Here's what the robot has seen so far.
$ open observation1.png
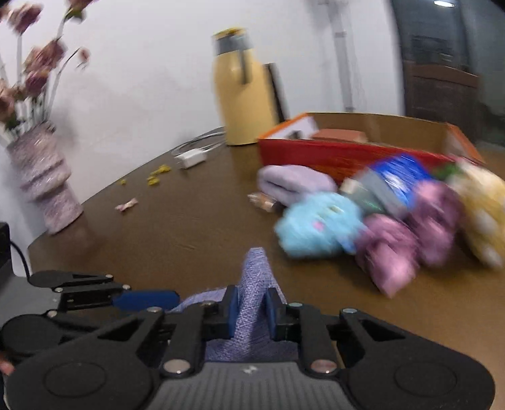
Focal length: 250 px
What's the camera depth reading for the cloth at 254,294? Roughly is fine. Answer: 128 mm
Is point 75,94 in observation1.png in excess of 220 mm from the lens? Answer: yes
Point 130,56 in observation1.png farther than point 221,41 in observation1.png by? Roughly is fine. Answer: 84 mm
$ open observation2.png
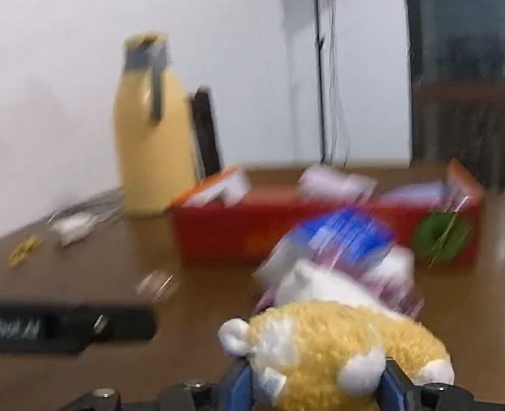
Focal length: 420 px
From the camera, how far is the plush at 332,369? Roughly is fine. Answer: 119 mm
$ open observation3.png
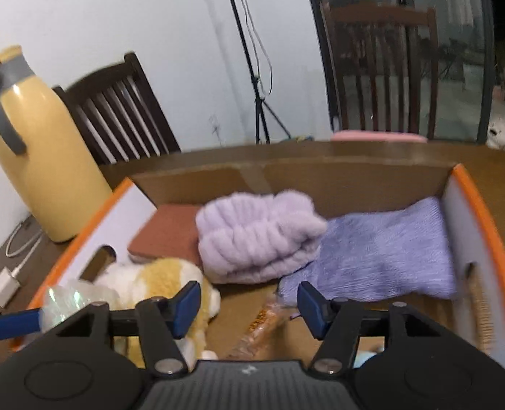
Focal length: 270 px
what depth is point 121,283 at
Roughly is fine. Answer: 185 mm
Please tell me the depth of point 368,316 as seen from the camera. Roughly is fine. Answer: 82 mm
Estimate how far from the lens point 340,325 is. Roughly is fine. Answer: 75 mm
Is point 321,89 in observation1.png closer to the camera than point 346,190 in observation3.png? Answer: no
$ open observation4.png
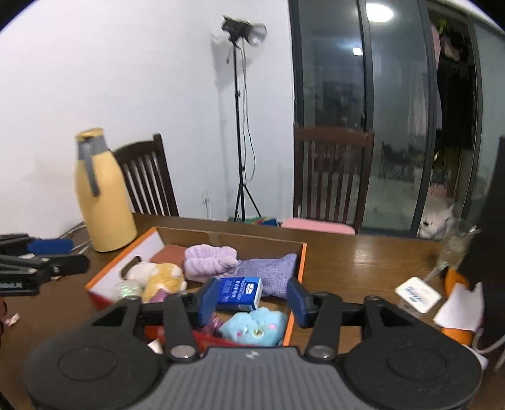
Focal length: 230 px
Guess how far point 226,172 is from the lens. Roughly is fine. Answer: 2007 mm
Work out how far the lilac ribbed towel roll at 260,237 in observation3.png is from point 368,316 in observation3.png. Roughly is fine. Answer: 120 mm
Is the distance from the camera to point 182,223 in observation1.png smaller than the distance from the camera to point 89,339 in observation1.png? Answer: no
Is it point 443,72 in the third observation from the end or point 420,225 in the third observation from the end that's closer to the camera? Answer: point 420,225 in the third observation from the end
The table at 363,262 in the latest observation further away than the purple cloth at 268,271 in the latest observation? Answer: yes
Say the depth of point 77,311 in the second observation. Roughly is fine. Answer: 159 mm
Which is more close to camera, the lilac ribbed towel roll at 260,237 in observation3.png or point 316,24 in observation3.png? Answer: the lilac ribbed towel roll at 260,237 in observation3.png
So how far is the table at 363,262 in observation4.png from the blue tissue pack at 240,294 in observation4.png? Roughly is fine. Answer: 282 mm
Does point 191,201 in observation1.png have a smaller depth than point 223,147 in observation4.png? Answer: yes
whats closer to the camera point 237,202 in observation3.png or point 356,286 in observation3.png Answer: point 356,286 in observation3.png
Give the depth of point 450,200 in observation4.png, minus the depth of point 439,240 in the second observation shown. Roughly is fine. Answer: 1533 mm
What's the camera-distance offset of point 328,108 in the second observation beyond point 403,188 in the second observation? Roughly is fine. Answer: 1471 mm
